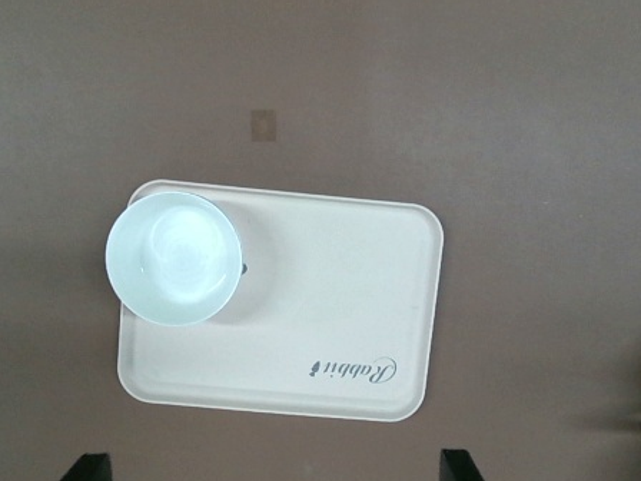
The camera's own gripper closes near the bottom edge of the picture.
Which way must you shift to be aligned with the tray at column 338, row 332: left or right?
right
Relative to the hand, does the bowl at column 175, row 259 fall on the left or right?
left
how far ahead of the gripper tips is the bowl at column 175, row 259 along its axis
365 millimetres
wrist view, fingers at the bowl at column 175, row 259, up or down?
up
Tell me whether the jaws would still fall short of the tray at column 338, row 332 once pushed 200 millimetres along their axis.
yes
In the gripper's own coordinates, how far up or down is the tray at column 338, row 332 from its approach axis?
53 millimetres down
